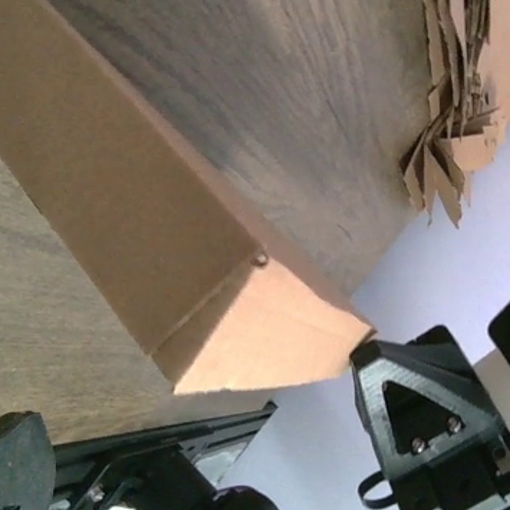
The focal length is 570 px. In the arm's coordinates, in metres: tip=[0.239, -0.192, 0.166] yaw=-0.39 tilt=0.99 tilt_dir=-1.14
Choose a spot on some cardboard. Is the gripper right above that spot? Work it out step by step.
Cardboard: at (216, 295)
Spot straight below the gripper: (52, 200)
Gap right in the picture ~ 0.010 m
Gap up in the picture ~ -0.006 m
Picture right, in the arm's axes = (cos(yaw), sin(yaw)) = (cos(-0.39), sin(-0.39)) = (0.925, -0.380)
Picture up, in the arm's axes = (-sin(yaw), cos(yaw)) = (0.380, 0.925)
Move = gap right * picture right + gap up * picture up = 0.010 * (0.925, -0.380) + (-0.006) * (0.380, 0.925) = (0.007, -0.009) m
Goal = tip + move = (0.239, -0.192) + (0.007, -0.009) = (0.246, -0.201) m
Distance to move = sqrt(0.007**2 + (-0.009)**2) = 0.011 m
Lined up (within 0.02 m)? 0.011 < 0.02, so yes
